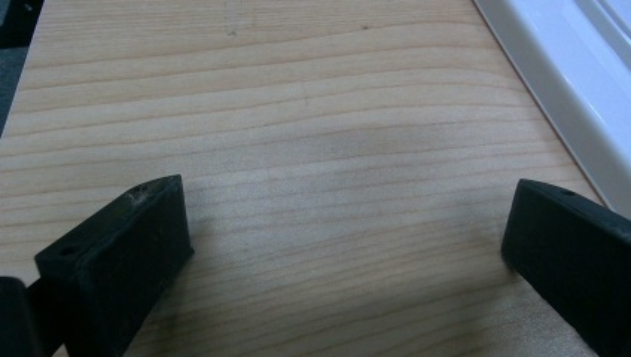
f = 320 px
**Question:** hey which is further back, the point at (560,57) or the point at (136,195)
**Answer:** The point at (560,57), I'd say.

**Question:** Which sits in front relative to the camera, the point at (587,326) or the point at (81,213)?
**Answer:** Looks like the point at (587,326).

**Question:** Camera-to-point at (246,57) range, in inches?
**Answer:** Estimated at 5.0 inches.

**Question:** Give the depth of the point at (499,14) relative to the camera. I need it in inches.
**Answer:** The depth is 5.3 inches.

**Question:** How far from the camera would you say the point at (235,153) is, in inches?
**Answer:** 4.3 inches or so.

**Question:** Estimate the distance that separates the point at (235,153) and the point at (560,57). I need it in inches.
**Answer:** About 4.9 inches, straight-line.

